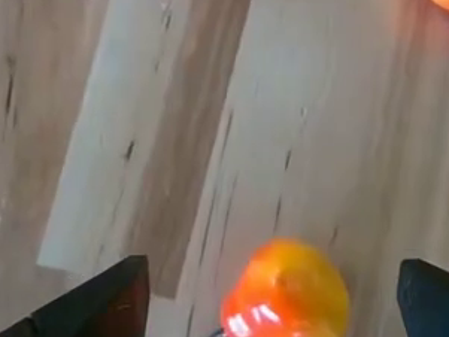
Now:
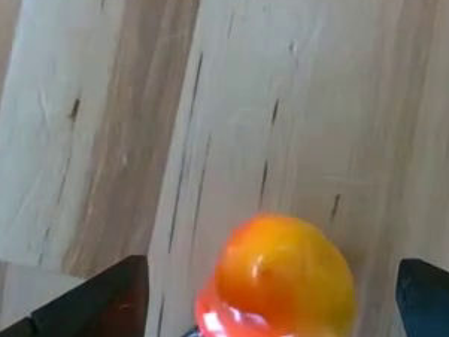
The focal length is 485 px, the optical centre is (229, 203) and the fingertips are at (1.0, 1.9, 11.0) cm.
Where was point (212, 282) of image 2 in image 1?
[236, 292]
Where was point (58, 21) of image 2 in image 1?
[120, 81]
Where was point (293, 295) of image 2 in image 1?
[302, 302]
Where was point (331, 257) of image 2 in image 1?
[331, 274]
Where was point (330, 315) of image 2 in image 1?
[330, 319]
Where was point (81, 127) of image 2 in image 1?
[133, 165]
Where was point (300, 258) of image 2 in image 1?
[308, 273]
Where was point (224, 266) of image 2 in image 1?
[247, 278]
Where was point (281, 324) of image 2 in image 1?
[292, 325]
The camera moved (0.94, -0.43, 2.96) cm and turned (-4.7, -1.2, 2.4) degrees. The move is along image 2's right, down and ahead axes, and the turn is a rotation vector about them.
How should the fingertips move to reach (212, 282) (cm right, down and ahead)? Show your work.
In image 1: (236, 292)
Lens distortion: small
Without the rotation = (236, 292) rotated by (4.7, 1.2, -2.4) degrees = (249, 251)
Shift in x = 249 - 212 = 37 px
Pixels from centre = 249 - 229 = 20 px
Depth = (focal length * move right - pixels from centre * move ahead) / shift = (485 * 0.94 - 20 * 2.96) / 37 = (455.9 - 59.2) / 37 = 396.7 / 37 = 10.7 cm
Right of the camera = (x - centre x) * depth / focal length = (212 - 229) * 10.7 / 485 = -0.4 cm
Down from the camera = (y - centre y) * depth / focal length = (282 - 203) * 10.7 / 485 = 1.7 cm
Offset = (right, down, depth) - fingertips = (-0.4, 1.7, 10.7) - (1.0, 1.9, 11.0) = (-1.4, -0.2, -0.3) cm
Is that point where the fingertips would close? yes
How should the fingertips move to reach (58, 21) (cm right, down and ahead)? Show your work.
In image 1: (120, 81)
Lens distortion: small
Without the rotation = (120, 81) rotated by (4.7, 1.2, -2.4) degrees = (122, 43)
Shift in x = 122 - 58 = 64 px
Pixels from centre = 122 - 229 = -107 px
Depth = (focal length * move right - pixels from centre * move ahead) / shift = (485 * 0.94 - (-107) * 2.96) / 64 = (455.9 - (-316.72)) / 64 = 772.62 / 64 = 12.1 cm
Right of the camera = (x - centre x) * depth / focal length = (58 - 229) * 12.1 / 485 = -4.3 cm
Down from the camera = (y - centre y) * depth / focal length = (21 - 203) * 12.1 / 485 = -4.5 cm
Offset = (right, down, depth) - fingertips = (-4.3, -4.5, 12.1) - (1.0, 1.9, 11.0) = (-5.3, -6.4, 1.1) cm
Is that point where the fingertips would close? no
